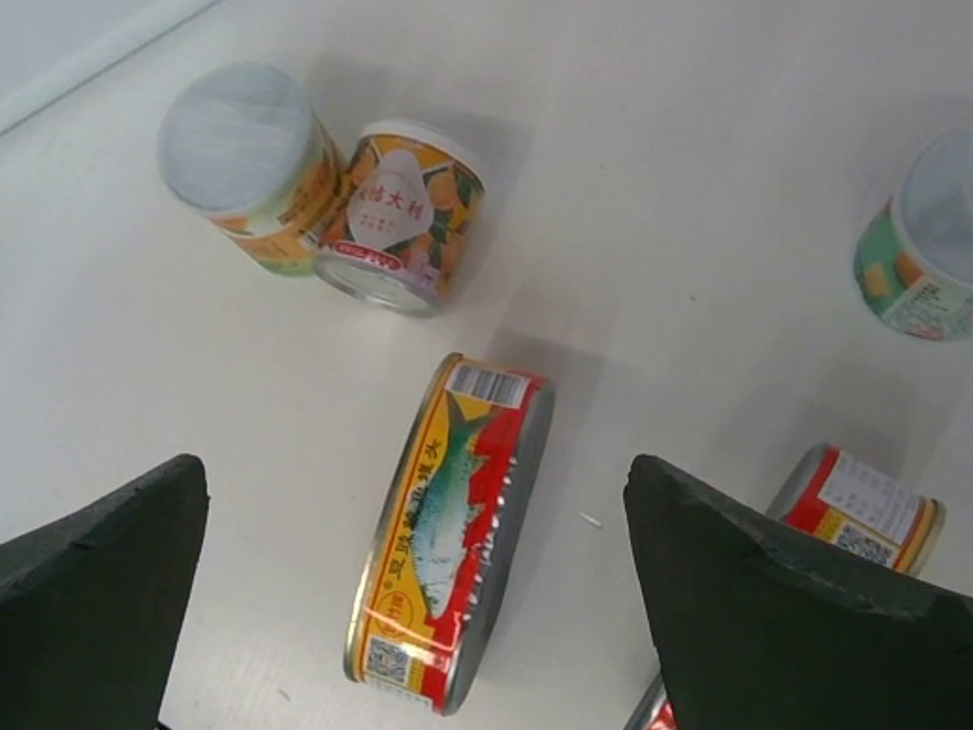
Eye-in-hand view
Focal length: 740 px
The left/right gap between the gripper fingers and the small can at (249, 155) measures 7.4 centimetres left.
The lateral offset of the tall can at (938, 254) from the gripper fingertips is 18.6 centimetres right.
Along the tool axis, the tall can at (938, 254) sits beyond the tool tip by 11.8 centimetres.
